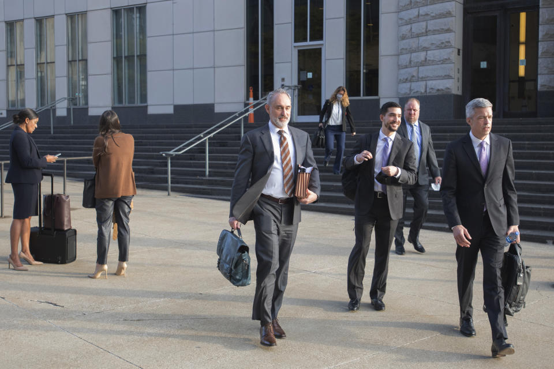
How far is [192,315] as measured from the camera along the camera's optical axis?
212 inches

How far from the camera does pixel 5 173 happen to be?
66.0ft

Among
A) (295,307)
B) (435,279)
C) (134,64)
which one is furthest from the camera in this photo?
(134,64)

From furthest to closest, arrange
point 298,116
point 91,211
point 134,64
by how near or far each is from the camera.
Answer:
point 134,64 > point 298,116 > point 91,211

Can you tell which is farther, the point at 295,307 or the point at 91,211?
the point at 91,211

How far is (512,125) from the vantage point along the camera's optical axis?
13.7 metres

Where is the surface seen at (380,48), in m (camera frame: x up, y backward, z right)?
(4.13, -18.83, 3.13)

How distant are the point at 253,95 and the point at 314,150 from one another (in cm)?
694

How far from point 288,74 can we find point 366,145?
15.6 metres

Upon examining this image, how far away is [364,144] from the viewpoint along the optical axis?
18.6ft

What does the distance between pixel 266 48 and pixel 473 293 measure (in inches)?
646

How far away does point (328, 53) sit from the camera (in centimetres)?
1984

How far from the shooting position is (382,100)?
18.8 meters

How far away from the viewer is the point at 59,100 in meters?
25.2

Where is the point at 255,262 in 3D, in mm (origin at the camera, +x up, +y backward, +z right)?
(-940, -7445, -260)

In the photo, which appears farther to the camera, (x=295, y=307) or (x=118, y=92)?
(x=118, y=92)

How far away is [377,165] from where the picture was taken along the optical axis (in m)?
5.58

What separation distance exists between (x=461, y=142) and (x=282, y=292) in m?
1.86

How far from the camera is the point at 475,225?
15.7 feet

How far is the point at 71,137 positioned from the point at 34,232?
50.2 feet

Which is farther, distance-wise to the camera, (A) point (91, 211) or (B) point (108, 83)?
(B) point (108, 83)

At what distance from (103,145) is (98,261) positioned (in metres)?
1.24

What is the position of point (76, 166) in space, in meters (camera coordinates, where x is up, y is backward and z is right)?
(0.52, -18.44, -5.97)
